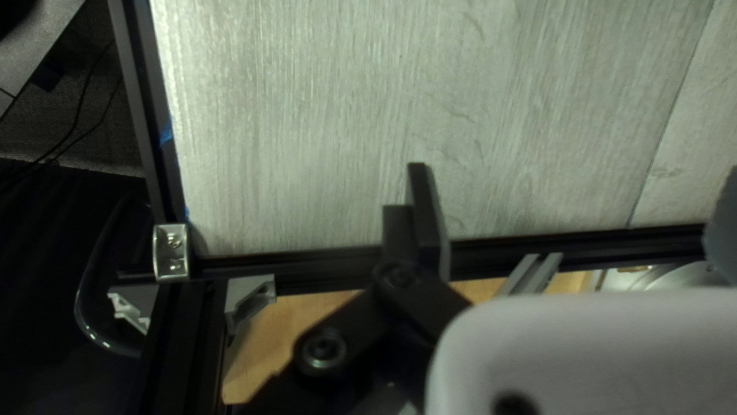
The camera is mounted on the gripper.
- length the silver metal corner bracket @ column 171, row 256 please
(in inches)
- 1.4 in
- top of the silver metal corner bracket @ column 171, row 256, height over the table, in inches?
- 0.7 in
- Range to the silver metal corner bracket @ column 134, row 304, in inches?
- 11.5 in
